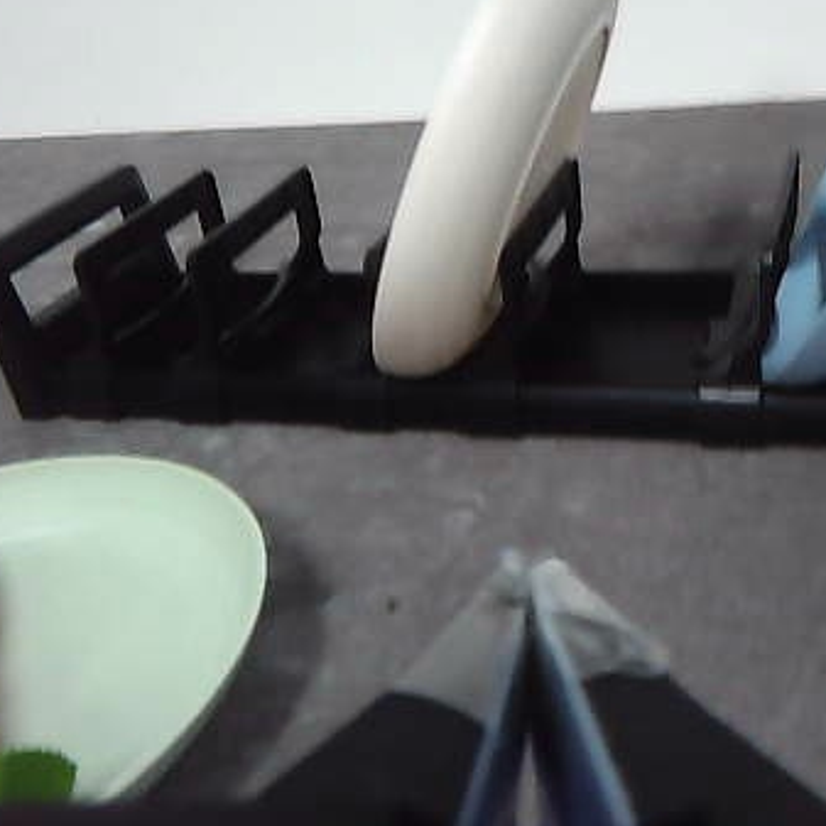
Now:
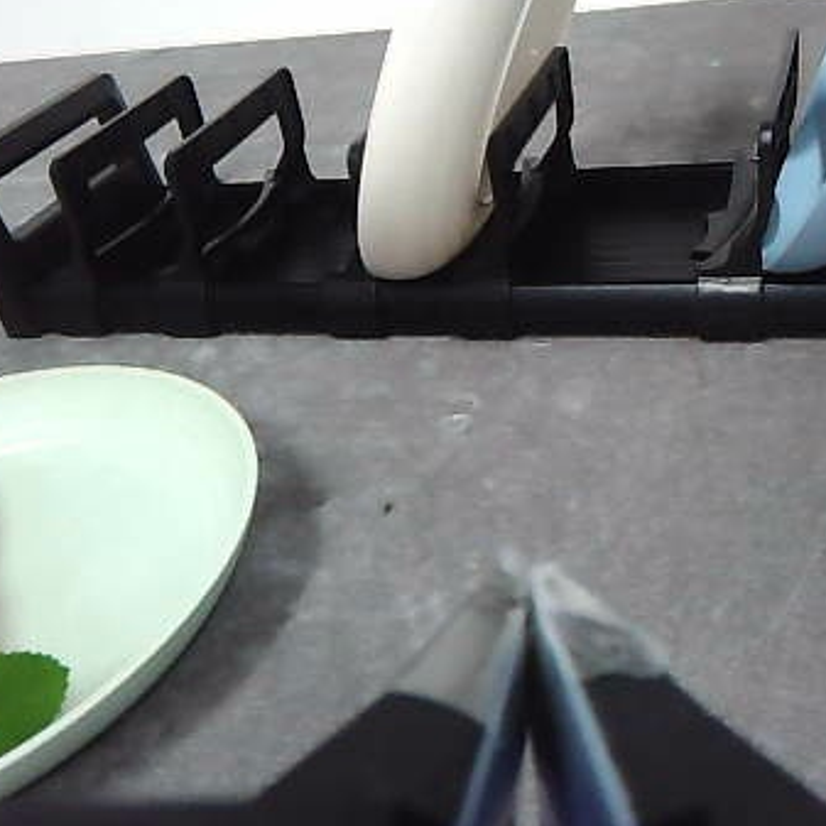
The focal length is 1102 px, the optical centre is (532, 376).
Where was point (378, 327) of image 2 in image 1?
[387, 422]
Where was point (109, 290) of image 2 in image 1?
[124, 377]
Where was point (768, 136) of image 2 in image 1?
[769, 257]
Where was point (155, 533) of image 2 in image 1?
[163, 625]
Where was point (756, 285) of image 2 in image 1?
[755, 395]
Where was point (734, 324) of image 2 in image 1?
[734, 432]
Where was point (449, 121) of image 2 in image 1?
[465, 233]
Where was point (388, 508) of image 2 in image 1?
[392, 607]
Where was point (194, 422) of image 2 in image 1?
[205, 515]
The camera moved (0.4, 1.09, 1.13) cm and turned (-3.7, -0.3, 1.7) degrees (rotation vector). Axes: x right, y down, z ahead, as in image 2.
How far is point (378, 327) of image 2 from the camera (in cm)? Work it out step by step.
Match in image 1: (387, 422)
Lens distortion: small
Corrected for the turn = (387, 422) rotated by (3.7, 0.3, -1.7) degrees = (393, 355)
Shift in y = 355 - 327 = 28 px
Pixels from centre = 355 - 376 = -21 px
Depth = (focal length * move down - pixels from centre * move ahead) / shift = (1102 * 1.09 - (-21) * 1.13) / 28 = (1201.18 - (-23.73)) / 28 = 1224.91 / 28 = 43.7 cm
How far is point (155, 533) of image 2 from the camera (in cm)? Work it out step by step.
Match in image 1: (163, 625)
Lens distortion: small
Corrected for the turn = (163, 625) rotated by (3.7, 0.3, -1.7) degrees = (180, 561)
Shift in y = 561 - 533 = 28 px
Pixels from centre = 561 - 376 = 185 px
Depth = (focal length * move down - pixels from centre * move ahead) / shift = (1102 * 1.09 - 185 * 1.13) / 28 = (1201.18 - 209.05) / 28 = 992.13 / 28 = 35.4 cm
